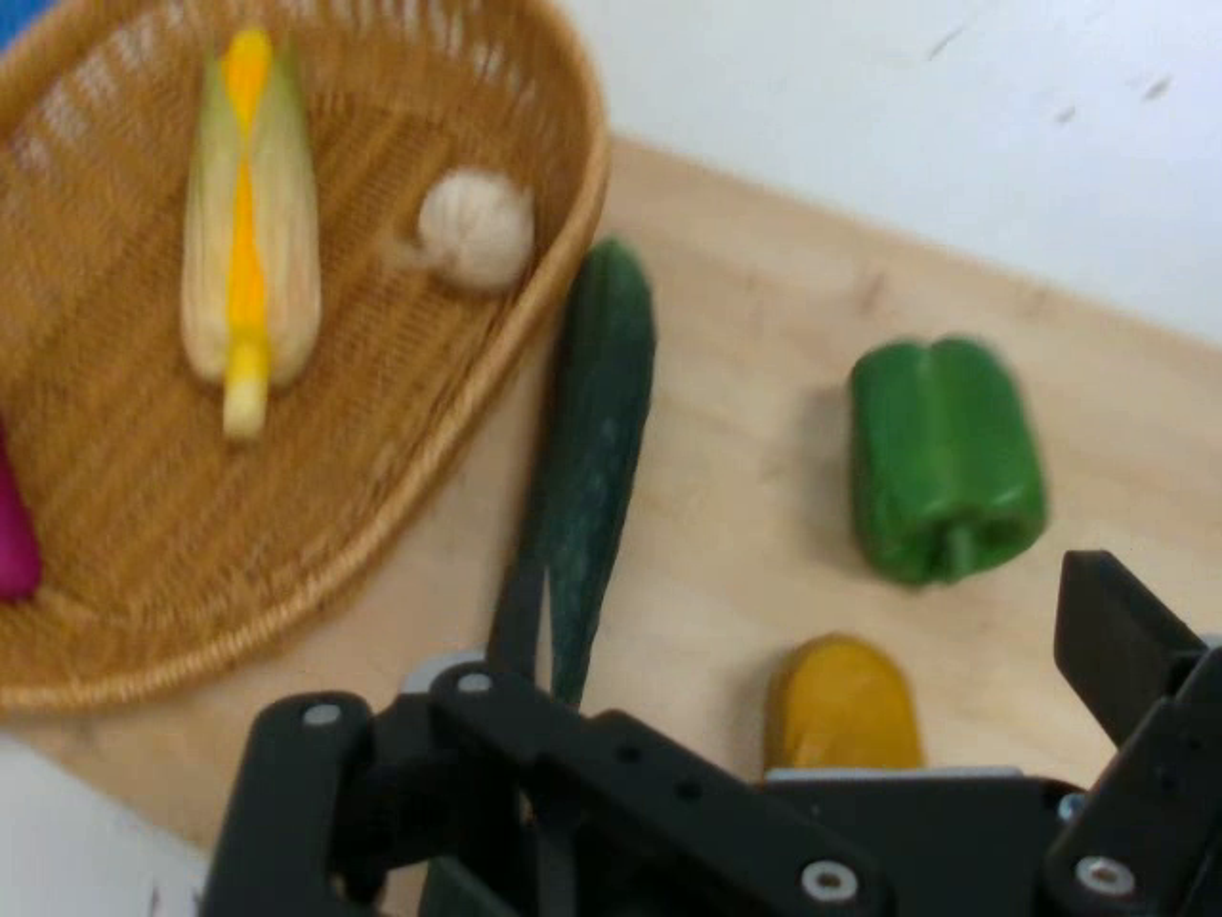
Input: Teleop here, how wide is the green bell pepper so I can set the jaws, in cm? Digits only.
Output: 6
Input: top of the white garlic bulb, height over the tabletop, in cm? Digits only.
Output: 6
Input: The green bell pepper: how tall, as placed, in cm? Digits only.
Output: 6
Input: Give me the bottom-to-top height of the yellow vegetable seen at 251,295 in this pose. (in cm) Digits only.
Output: 6
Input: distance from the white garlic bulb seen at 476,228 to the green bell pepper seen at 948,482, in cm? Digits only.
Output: 21
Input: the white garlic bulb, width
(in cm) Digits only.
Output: 5
